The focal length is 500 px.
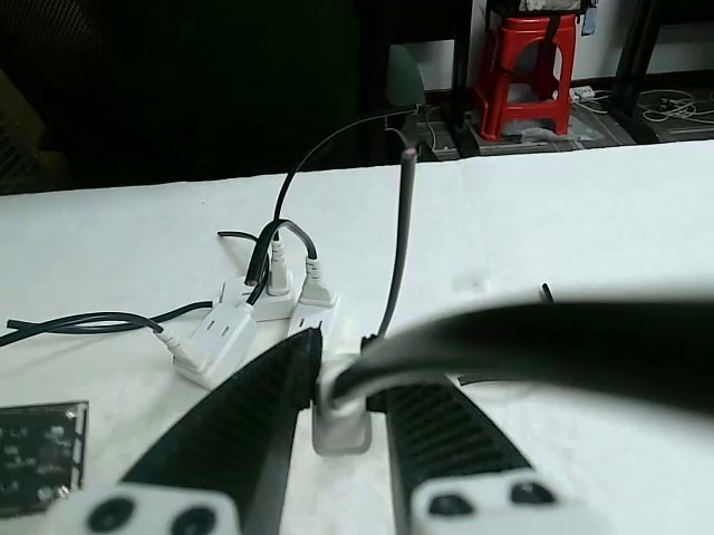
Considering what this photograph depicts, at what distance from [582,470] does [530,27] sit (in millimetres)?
1348

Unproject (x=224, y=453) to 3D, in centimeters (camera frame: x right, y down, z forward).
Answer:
(-2.5, 3.2, 8.7)

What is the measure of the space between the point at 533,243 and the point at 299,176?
22.2 cm

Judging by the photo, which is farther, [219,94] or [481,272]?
[219,94]

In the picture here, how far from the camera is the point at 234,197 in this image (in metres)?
0.456

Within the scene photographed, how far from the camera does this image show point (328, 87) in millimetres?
566

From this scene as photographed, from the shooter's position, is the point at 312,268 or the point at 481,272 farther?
the point at 481,272

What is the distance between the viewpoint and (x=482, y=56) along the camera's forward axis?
5.033 ft

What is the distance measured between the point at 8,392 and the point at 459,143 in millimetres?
1508

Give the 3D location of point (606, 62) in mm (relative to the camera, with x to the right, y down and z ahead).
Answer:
(769, -662, 1628)

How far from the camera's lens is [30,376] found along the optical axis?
320 mm

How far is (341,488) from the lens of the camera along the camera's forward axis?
0.255 m

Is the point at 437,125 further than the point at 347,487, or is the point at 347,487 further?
the point at 437,125

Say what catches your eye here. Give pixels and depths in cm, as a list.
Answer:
- white plug (340, 416): 12.7 cm
- red stool (530, 67): 151.7 cm

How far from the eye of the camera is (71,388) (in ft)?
1.021

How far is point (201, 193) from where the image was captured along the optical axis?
1.522 feet

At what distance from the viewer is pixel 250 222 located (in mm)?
427

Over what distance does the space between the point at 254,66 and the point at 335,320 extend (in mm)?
318
